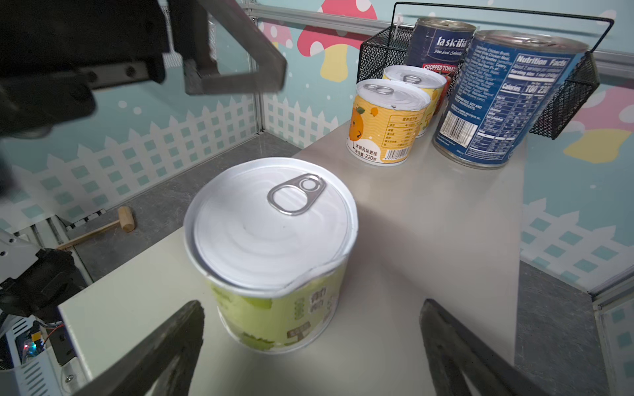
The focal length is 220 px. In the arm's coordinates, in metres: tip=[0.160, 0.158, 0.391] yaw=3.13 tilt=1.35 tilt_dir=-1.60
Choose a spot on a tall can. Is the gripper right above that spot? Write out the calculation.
Tall can: at (516, 69)
Going straight down, the gripper lands at: (309, 316)
Error right in the picture ~ 0.174 m
Error up in the picture ~ 0.165 m
Picture right, in the arm's axes = (cos(yaw), sin(yaw)) = (cos(3.13), sin(3.13)) = (-1.000, 0.012)
Picture up, in the arm's axes = (-sin(yaw), cos(yaw)) = (-0.012, -1.000)
Move = error right * picture right + error up * picture up = 0.174 * (-1.000, 0.012) + 0.165 * (-0.012, -1.000) = (-0.176, -0.163) m
New position = tip + move = (0.160, 0.158) + (-0.176, -0.163) = (-0.016, -0.005) m
Length of the move = sqrt((-0.176)**2 + (-0.163)**2) = 0.240 m
Lined up (within 0.02 m)? 0.240 >= 0.02, so no
